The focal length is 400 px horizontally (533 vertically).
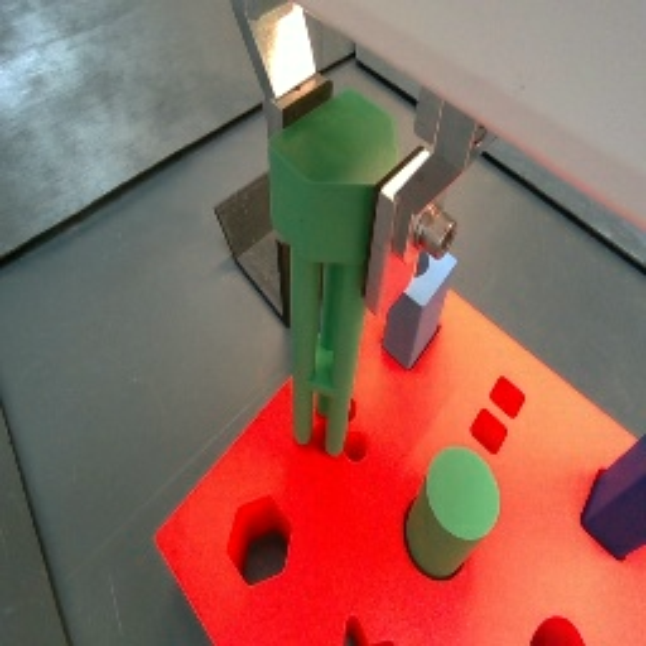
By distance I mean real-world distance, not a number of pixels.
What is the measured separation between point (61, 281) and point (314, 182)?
345mm

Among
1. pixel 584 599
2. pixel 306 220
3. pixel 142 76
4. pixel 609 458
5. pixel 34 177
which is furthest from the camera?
pixel 142 76

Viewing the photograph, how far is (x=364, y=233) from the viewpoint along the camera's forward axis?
13.8 cm

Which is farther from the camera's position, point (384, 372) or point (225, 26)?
point (225, 26)

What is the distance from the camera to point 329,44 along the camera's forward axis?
532 mm

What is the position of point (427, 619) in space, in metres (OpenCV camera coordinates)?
(0.056, 0.111, 0.197)

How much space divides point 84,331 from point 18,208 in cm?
12.9

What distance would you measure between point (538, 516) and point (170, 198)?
394 mm

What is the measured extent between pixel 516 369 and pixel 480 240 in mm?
157

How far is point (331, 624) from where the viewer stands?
0.196 m

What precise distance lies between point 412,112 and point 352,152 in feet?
1.379

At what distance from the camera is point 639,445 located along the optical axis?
0.198 metres

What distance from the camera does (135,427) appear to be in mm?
301

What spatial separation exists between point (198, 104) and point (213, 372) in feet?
0.865

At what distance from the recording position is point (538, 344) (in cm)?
33.5

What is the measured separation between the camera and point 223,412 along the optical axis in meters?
0.307

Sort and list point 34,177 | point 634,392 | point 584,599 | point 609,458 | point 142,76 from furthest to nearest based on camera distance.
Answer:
1. point 142,76
2. point 34,177
3. point 634,392
4. point 609,458
5. point 584,599

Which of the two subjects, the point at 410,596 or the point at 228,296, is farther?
the point at 228,296

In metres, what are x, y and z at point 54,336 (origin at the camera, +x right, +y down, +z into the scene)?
(-0.227, 0.007, 0.341)

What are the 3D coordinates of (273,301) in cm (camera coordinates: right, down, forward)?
(-3.7, -1.6, 34.9)

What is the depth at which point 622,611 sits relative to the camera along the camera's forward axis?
0.650ft

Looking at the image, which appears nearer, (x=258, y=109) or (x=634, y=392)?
(x=634, y=392)

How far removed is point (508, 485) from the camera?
0.228 meters
